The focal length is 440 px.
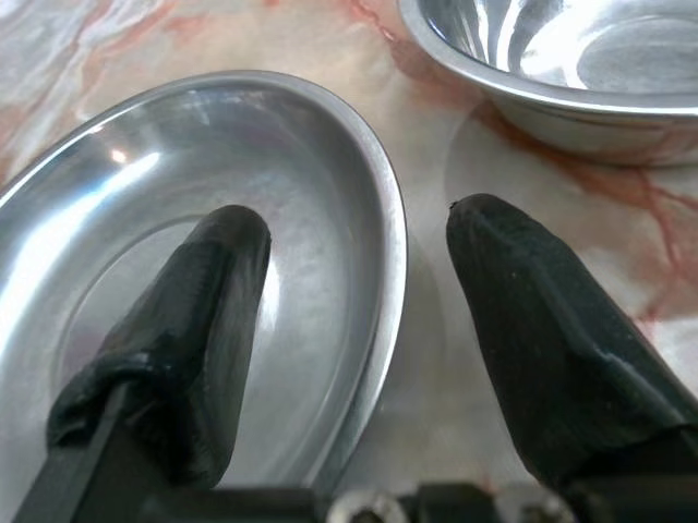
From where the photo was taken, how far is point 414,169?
0.485ft

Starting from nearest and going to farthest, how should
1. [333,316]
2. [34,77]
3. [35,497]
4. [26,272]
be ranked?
[35,497] < [333,316] < [26,272] < [34,77]

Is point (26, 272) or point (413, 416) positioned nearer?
point (413, 416)

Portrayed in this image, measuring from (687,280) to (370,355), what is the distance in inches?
3.15

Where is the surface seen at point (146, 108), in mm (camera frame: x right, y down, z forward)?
(-82, -60, 179)

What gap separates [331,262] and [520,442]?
0.083 m

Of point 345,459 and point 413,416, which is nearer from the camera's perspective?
point 345,459

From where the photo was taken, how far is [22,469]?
0.468 feet

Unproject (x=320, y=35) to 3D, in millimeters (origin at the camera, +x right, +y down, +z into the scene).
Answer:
(-13, -106, 211)

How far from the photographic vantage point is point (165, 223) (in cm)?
18.2

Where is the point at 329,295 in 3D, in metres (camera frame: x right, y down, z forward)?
(-0.005, 0.012, 0.136)

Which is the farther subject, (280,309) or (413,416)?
(280,309)

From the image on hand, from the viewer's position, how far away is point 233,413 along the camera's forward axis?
7.2cm

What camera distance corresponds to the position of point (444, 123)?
15.3 cm

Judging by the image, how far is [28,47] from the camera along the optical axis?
355mm

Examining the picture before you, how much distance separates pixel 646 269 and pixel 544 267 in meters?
0.063

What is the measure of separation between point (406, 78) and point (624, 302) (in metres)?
0.111

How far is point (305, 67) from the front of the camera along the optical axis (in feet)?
0.651

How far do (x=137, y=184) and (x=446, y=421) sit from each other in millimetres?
160

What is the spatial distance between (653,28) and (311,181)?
0.396ft

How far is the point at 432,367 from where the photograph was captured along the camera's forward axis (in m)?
0.111

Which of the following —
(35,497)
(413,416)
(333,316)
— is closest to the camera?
(35,497)

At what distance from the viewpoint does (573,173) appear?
0.421 feet
